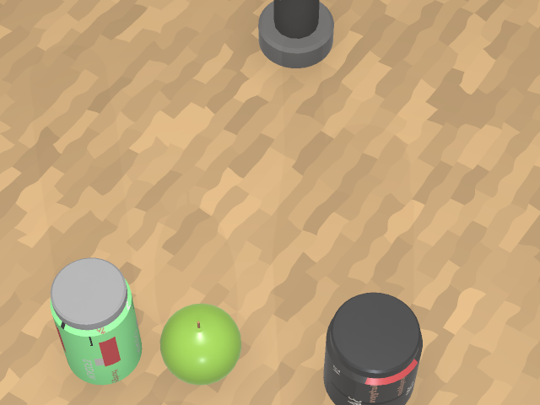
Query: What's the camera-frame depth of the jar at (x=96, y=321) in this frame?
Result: 1122 mm
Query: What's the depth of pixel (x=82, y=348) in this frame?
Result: 1159 mm
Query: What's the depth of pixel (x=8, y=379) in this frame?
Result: 1235 mm
